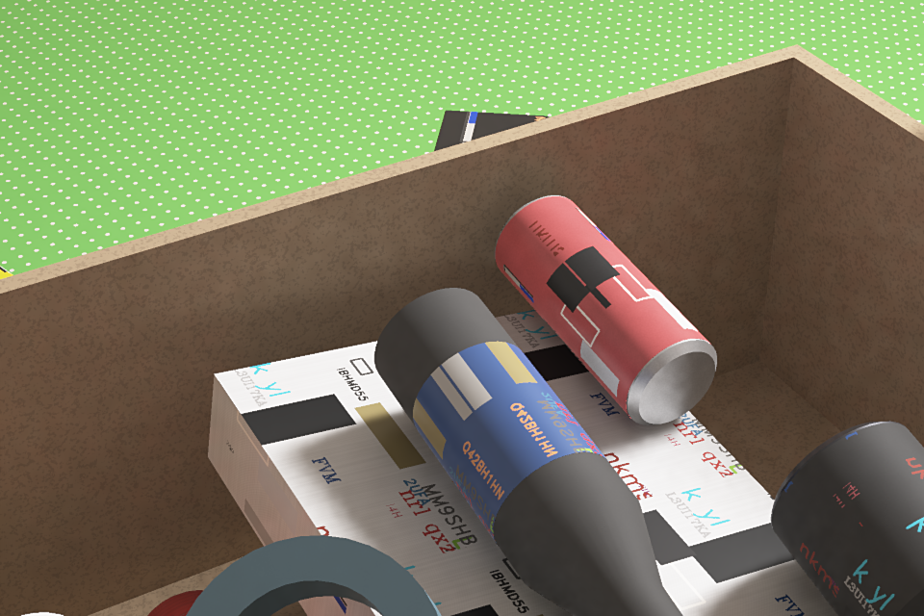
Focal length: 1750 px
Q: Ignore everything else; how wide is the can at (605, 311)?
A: 5.2 centimeters.
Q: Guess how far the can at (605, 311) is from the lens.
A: 85.7 centimeters.
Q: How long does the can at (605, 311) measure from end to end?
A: 13.9 centimeters.
